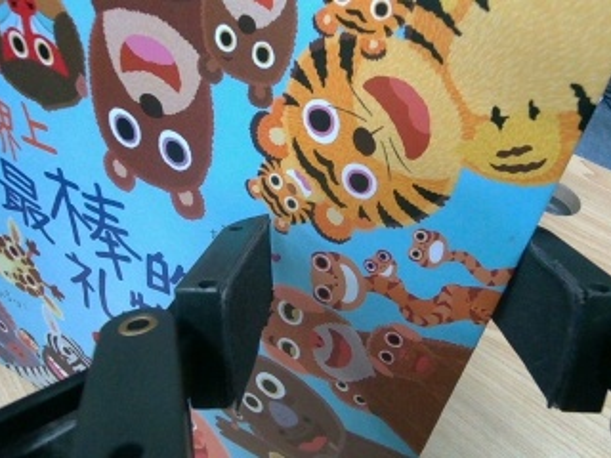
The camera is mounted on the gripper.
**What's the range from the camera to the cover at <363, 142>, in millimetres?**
79

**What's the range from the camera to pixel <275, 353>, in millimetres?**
123

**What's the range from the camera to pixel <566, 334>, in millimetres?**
67

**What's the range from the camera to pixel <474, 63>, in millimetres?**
65

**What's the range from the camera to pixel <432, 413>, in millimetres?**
98

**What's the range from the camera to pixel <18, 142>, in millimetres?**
146

